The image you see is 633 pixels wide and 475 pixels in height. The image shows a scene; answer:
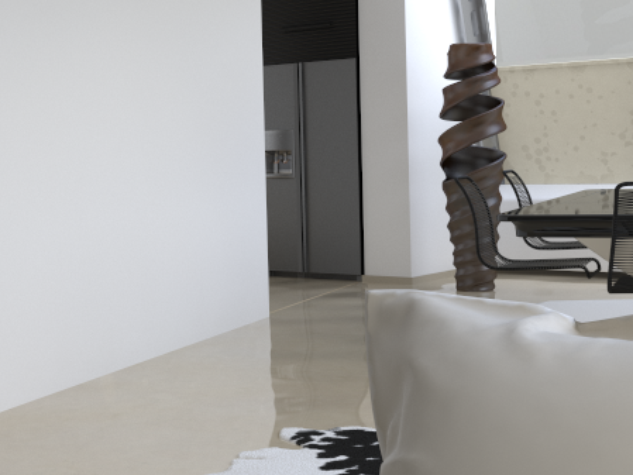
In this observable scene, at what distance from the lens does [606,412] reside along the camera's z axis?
3.73 feet

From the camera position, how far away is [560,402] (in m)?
1.16

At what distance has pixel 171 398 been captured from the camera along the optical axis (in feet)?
18.1

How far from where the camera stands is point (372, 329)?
1471 millimetres

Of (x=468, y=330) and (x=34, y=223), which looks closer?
(x=468, y=330)

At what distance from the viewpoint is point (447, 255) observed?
1047 cm

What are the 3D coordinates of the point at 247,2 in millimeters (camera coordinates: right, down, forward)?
(-433, -1483, 7837)

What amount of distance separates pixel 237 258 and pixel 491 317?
636 cm

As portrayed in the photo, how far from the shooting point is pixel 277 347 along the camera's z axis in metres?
6.92

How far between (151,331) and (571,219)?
225 cm

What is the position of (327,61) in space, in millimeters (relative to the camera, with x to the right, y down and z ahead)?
(88, -1437, 10235)

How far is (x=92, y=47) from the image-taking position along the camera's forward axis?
19.6 ft

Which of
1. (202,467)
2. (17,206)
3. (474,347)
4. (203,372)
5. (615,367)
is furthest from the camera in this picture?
(203,372)

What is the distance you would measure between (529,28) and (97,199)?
217 inches

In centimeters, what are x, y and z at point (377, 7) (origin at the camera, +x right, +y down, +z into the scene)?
(47, -182, 997)

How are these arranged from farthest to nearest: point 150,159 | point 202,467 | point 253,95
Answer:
1. point 253,95
2. point 150,159
3. point 202,467

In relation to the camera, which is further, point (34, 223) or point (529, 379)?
point (34, 223)

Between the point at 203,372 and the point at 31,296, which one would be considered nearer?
the point at 31,296

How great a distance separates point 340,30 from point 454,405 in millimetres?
9131

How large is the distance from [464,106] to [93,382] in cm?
463

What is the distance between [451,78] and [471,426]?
8.51 m

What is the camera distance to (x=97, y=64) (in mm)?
6028

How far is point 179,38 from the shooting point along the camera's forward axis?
6.91 meters
